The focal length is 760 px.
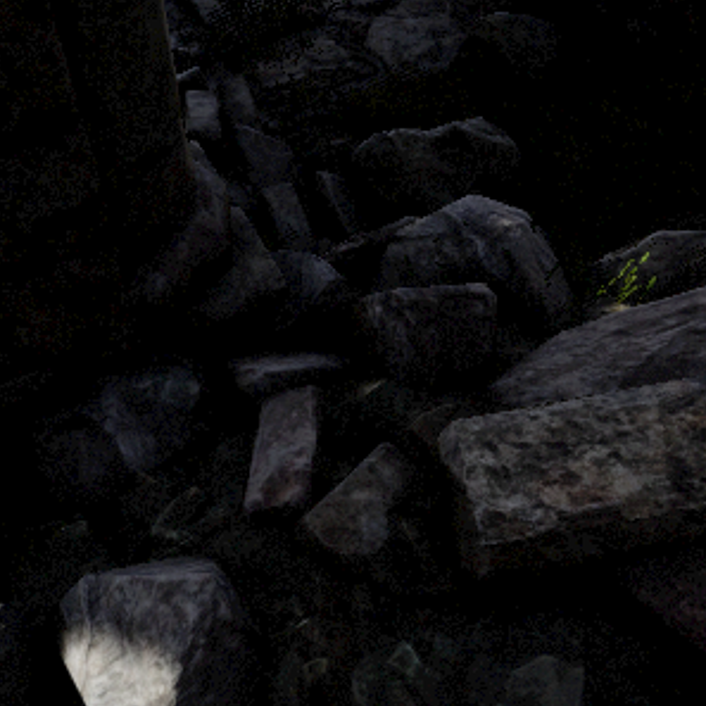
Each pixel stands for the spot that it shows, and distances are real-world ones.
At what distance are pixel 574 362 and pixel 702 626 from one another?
2.62ft

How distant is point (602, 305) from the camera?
2.89 m

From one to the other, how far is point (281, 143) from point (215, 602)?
3657 millimetres

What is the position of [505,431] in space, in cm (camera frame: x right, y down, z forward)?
(31, 17, 166)

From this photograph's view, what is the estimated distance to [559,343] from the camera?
7.20 feet

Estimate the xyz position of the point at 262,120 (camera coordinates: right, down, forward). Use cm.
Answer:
(-65, -154, 537)

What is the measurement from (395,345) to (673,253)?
1.68 metres

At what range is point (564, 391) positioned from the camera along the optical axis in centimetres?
200

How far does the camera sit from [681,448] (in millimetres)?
1599

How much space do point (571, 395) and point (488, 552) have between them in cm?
63

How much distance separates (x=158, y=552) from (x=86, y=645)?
39 cm

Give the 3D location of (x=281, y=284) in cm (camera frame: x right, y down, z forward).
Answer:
(-25, -22, 259)

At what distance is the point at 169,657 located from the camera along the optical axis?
4.56 feet

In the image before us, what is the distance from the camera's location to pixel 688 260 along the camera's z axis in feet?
10.8

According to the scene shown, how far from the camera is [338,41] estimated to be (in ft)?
20.7

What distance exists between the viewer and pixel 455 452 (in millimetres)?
1645

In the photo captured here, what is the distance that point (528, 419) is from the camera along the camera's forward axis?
5.48 feet
